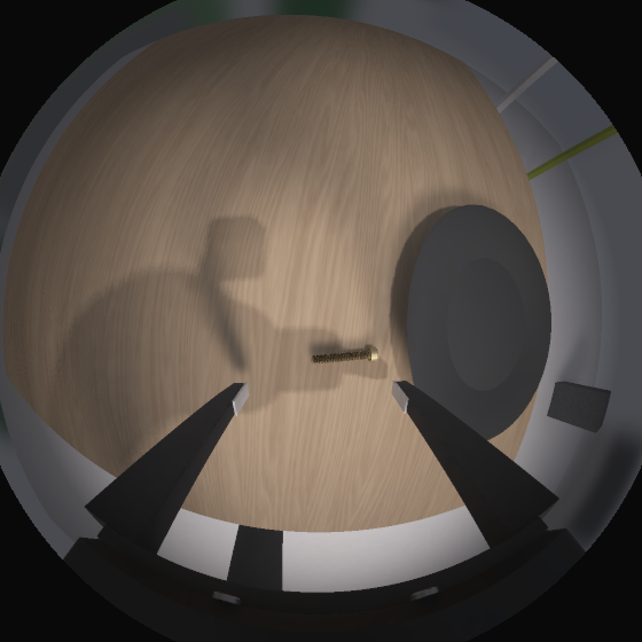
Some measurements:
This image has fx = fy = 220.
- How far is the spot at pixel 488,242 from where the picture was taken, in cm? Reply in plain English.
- It's 14.9 cm away.
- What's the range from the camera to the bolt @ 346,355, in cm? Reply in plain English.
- Roughly 13.7 cm.
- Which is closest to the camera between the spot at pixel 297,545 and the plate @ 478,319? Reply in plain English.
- Going with the plate @ 478,319.
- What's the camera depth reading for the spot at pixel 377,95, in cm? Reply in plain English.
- Somewhere near 14.9 cm.
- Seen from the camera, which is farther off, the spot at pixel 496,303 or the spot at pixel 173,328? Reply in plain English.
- The spot at pixel 496,303 sits farther back.
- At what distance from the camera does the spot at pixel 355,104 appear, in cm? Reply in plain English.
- About 14.6 cm.
